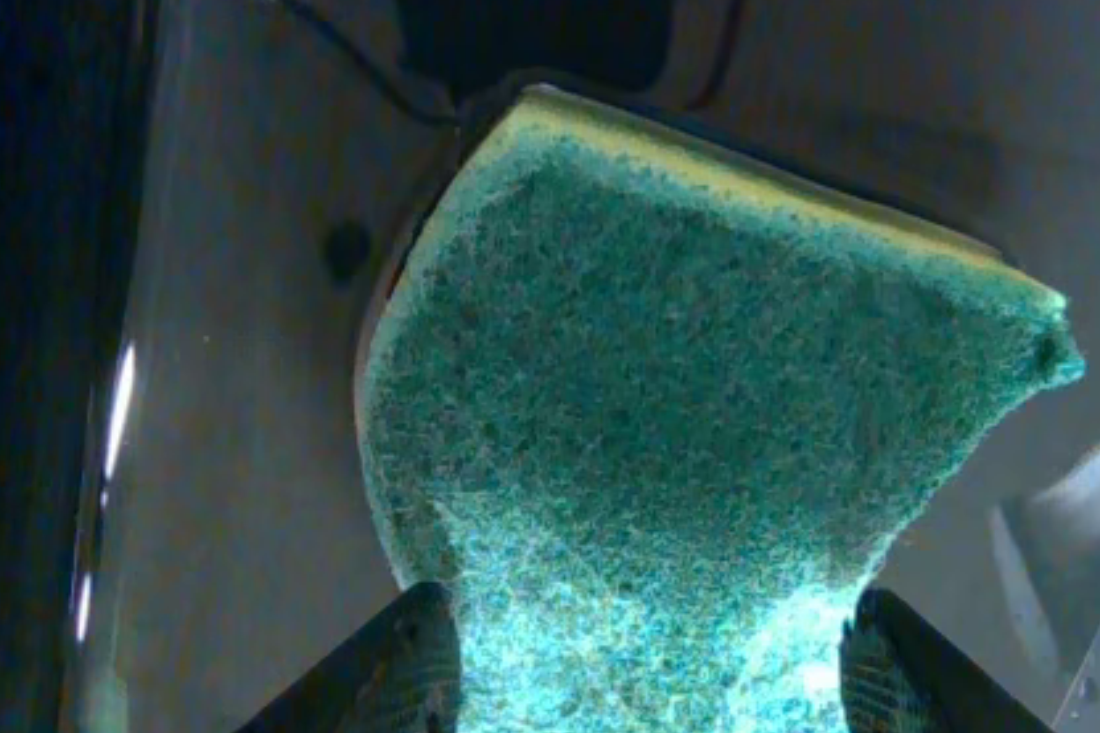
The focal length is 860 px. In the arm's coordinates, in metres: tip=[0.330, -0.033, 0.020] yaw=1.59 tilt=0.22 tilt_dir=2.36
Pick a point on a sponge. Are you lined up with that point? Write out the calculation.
Sponge: at (699, 435)
Going straight down, the gripper lands at: (642, 631)
Error right in the image ≈ 0.005 m
Error up in the image ≈ 0.024 m
Image right, in the arm's axes = (cos(yaw), sin(yaw)) = (cos(1.59), sin(1.59)) = (-0.019, 1.000)
Image up, in the arm's axes = (-sin(yaw), cos(yaw)) = (-1.000, -0.019)
Move = error right × image right + error up × image up = 0.005 × (-0.019, 1.000) + 0.024 × (-1.000, -0.019) = (-0.024, 0.005) m
Target = tip + move = (0.330, -0.033) + (-0.024, 0.005) = (0.306, -0.028) m
Length of the move = √((-0.024)² + 0.005²) = 0.025 m
Lined up (within 0.02 m)? 0.025 ≥ 0.02, so no
